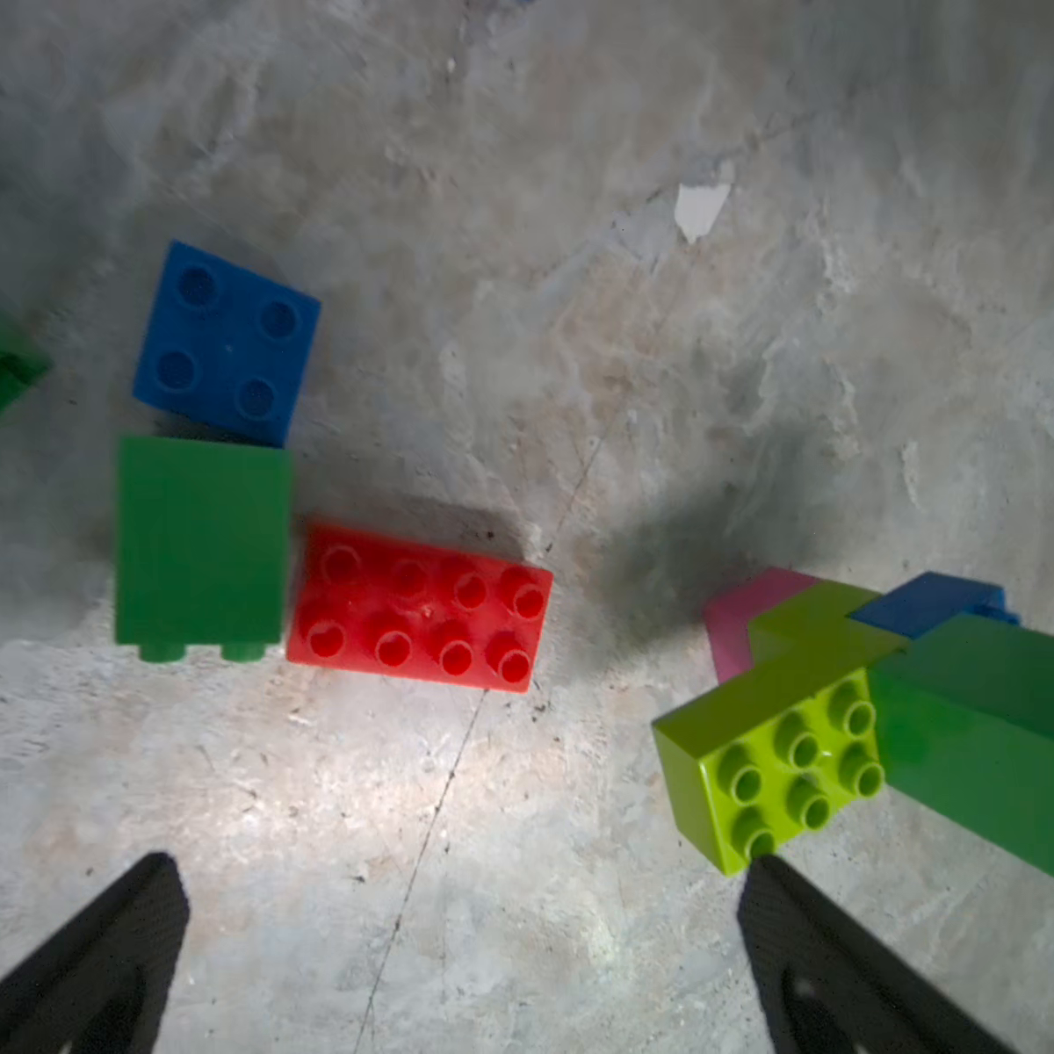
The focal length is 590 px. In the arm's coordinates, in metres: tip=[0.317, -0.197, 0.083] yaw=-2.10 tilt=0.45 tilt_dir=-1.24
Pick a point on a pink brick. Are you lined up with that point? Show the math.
Pink brick: pixel (732, 609)
Going straight down, the gripper lands at: (382, 693)
Error right in the image ≈ 0.110 m
Error up in the image ≈ 0.016 m
Image right, in the arm's axes = (cos(yaw), sin(yaw)) = (cos(-2.10), sin(-2.10)) = (-0.505, -0.863)
Image up, in the arm's axes = (-sin(yaw), cos(yaw)) = (0.863, -0.505)
Move = error right · image right + error up · image up = 0.110 · (-0.505, -0.863) + 0.016 · (0.863, -0.505) = (-0.042, -0.103) m
Target = tip + move = (0.317, -0.197) + (-0.042, -0.103) = (0.275, -0.300) m
Length of the move = √((-0.042)² + (-0.103)²) = 0.111 m
Lined up (within 0.02 m)? 0.111 ≥ 0.02, so no
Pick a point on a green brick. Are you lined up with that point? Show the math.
Green brick: pixel (1036, 733)
Going straight down, the gripper lands at: (382, 693)
Error right in the image ≈ 0.111 m
Error up in the image ≈ 0.012 m (measured in the arm's xy plane; from this camera angle, the point appears below the landing spot)
Image right, in the arm's axes = (cos(yaw), sin(yaw)) = (cos(-2.10), sin(-2.10)) = (-0.505, -0.863)
Image up, in the arm's axes = (-sin(yaw), cos(yaw)) = (0.863, -0.505)
Move = error right · image right + error up · image up = 0.111 · (-0.505, -0.863) + 0.012 · (0.863, -0.505) = (-0.046, -0.102) m
Target = tip + move = (0.317, -0.197) + (-0.046, -0.102) = (0.271, -0.299) m
Length of the move = √((-0.046)² + (-0.102)²) = 0.112 m
Lined up (within 0.02 m)? 0.112 ≥ 0.02, so no
